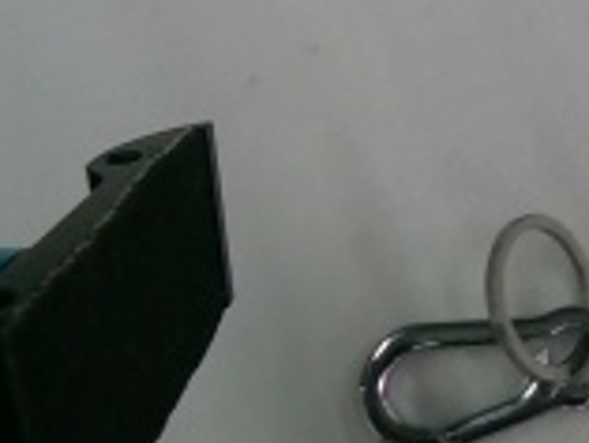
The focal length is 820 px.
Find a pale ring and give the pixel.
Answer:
[538,264]

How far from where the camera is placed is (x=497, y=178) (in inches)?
6.37

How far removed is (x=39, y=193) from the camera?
177mm

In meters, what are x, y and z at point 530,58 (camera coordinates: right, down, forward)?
(0.050, -0.035, 0.168)

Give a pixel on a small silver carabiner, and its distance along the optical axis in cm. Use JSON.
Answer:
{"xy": [485, 366], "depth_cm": 15.2}

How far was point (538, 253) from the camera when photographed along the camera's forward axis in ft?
0.512

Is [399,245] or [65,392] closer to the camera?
[65,392]

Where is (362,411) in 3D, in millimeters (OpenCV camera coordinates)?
(13, 34, 154)

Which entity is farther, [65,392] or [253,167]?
[253,167]

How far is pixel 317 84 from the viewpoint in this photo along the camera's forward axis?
0.571 feet

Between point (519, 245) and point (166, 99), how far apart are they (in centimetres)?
7.9

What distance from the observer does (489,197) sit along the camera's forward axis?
0.528 ft

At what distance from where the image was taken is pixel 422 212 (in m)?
0.163

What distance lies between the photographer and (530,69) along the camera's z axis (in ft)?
0.548

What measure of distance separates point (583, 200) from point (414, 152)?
3.6 cm

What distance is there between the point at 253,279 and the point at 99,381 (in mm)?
87

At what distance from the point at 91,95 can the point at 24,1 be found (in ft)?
0.094

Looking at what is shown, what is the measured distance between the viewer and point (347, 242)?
6.44 inches
